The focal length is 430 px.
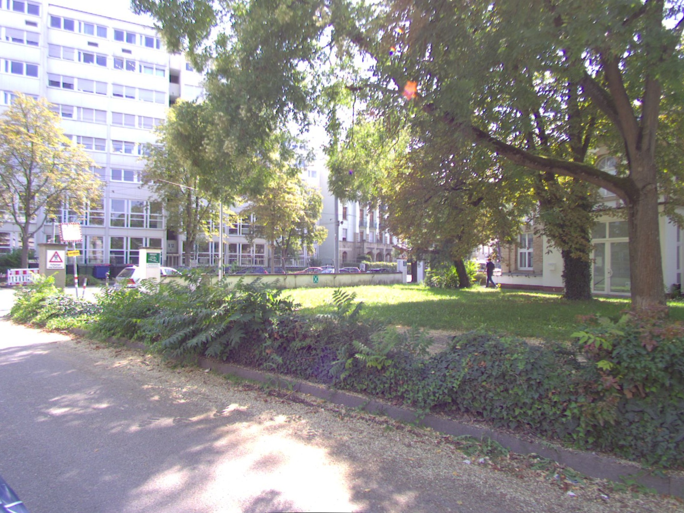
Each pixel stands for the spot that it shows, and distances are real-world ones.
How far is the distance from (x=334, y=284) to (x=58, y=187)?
24.3 metres

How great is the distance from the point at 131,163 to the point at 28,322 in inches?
1480

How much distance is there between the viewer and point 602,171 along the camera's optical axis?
8.25 metres

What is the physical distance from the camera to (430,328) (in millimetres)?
8396

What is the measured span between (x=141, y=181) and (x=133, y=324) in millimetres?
35963

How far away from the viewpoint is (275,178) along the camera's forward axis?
38.2ft

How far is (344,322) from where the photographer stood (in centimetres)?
945

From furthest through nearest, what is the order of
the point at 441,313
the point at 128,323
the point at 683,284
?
1. the point at 441,313
2. the point at 683,284
3. the point at 128,323

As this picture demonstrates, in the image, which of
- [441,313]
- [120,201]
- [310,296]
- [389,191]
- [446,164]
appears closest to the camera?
[441,313]

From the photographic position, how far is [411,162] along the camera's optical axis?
13.9m

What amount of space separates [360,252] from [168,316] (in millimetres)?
63372

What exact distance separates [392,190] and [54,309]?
1036 centimetres

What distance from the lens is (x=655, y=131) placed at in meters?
7.86

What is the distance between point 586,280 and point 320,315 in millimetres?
9883

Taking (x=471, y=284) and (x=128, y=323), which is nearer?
(x=128, y=323)

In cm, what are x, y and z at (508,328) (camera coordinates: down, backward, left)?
(131, -822, -312)

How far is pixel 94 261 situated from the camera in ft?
134

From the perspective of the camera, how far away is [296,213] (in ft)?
81.8

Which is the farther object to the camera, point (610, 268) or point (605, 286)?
point (605, 286)

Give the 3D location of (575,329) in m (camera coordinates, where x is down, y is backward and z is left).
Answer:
(1.24, -7.77, -4.10)

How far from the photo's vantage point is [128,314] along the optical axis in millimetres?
6842

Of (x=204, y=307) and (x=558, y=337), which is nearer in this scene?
(x=204, y=307)

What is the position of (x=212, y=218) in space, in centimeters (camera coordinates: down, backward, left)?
(-360, -4043, 1252)
